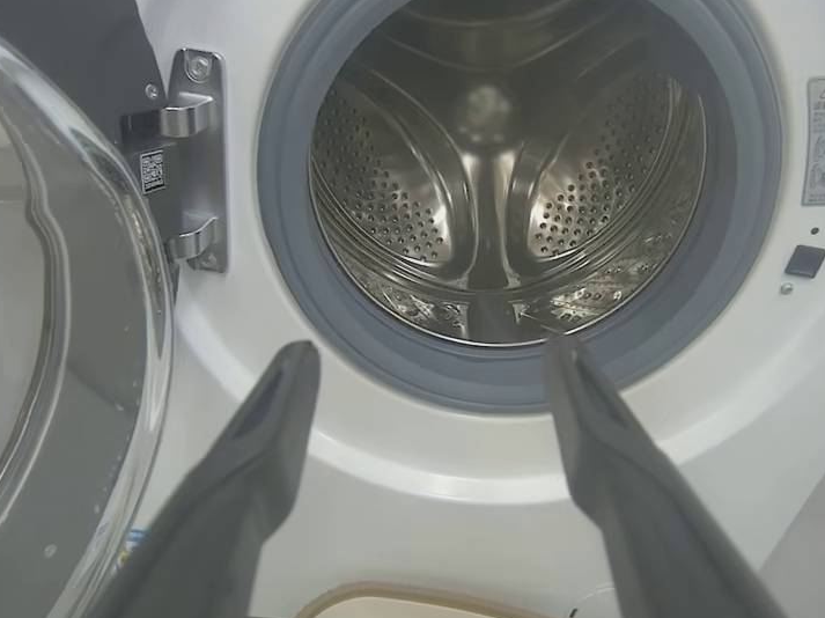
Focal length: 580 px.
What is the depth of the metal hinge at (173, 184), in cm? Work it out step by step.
True span ≈ 10.5 cm
Opposite edges: (171, 76), (176, 261)
Span in pixels = sqrt((176 - 171)^2 + (261 - 76)^2) = 185 px
Distance = focal length * true span / span in pixels = 580 * 10.5 / 185 = 32.9 cm
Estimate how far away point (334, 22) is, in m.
0.307
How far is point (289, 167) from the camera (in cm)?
34.3
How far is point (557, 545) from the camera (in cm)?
48.5
